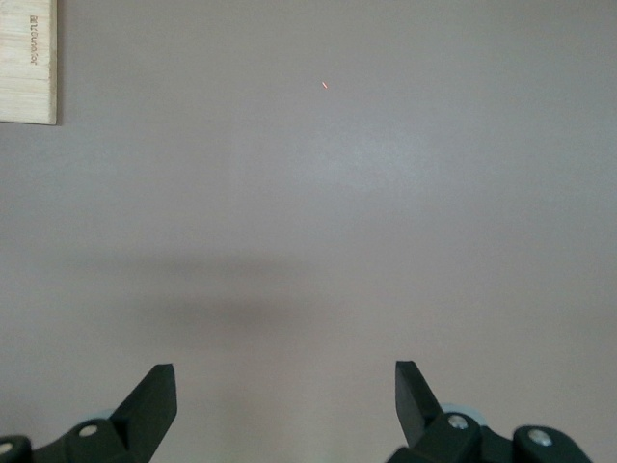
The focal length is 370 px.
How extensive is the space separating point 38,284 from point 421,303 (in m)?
0.631

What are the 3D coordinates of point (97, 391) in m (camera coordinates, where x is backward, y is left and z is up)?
(-0.622, 0.359, -0.266)

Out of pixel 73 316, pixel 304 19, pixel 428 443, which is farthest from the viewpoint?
pixel 73 316

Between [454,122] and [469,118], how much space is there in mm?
24

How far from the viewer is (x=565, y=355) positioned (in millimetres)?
621

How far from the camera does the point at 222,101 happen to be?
0.583 meters

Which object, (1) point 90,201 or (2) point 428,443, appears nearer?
(2) point 428,443

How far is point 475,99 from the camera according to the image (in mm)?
584

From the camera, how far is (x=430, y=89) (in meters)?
0.583

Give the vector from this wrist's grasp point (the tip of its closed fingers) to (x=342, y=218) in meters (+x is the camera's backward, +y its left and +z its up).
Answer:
(-0.436, -0.062, 0.083)

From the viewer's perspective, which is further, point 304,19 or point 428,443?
point 304,19

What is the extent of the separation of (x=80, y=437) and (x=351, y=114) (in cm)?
55.7

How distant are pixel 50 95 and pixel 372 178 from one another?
51.4 centimetres

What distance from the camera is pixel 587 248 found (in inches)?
23.84

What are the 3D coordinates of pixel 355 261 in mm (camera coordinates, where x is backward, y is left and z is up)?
(-606, -72, -47)

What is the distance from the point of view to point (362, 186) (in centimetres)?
59.6

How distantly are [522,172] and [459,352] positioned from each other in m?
0.312

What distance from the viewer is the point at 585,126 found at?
0.589 metres

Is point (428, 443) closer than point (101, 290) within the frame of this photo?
Yes

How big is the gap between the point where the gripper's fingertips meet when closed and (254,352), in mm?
482

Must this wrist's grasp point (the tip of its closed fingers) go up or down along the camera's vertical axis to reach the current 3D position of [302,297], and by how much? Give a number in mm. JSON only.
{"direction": "down", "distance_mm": 46}

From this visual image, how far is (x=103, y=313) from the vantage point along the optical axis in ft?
2.004

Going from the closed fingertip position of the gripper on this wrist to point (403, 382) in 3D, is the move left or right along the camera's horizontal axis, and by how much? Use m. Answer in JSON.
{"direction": "right", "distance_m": 0.045}

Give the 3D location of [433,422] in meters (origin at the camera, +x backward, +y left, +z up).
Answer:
(-0.109, -0.036, -0.056)

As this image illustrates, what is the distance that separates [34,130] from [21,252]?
7.74 inches

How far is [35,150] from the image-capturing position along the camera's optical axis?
58.7cm

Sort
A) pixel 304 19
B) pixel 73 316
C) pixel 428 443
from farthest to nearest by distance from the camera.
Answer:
pixel 73 316, pixel 304 19, pixel 428 443
